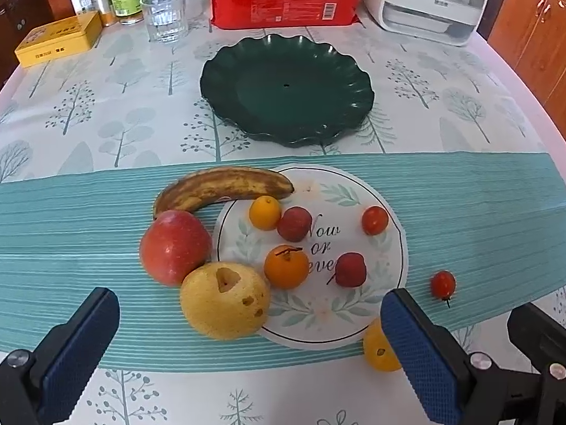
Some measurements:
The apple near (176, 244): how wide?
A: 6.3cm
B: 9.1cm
A
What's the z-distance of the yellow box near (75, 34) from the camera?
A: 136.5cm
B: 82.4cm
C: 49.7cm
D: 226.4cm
C
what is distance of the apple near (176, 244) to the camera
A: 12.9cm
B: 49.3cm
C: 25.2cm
C
